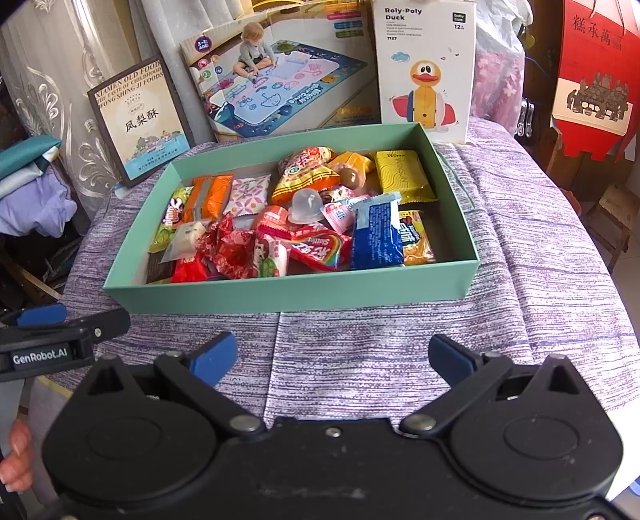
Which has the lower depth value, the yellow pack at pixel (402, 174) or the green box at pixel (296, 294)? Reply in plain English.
The green box is the nearer one.

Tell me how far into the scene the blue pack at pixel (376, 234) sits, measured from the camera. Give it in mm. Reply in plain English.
About 273mm from the camera.

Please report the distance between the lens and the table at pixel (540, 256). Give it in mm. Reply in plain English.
Close to 275mm.

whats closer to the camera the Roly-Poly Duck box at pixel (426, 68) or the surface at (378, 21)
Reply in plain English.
The surface at (378, 21), I think.

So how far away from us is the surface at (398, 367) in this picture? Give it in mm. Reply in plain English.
It's roughly 235mm from the lens.

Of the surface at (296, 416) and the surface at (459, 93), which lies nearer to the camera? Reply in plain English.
The surface at (296, 416), by the look of it.

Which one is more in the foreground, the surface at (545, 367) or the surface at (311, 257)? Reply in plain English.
The surface at (545, 367), it seems.

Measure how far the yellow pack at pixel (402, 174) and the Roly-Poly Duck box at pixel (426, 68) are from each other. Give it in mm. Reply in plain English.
My estimate is 167mm.

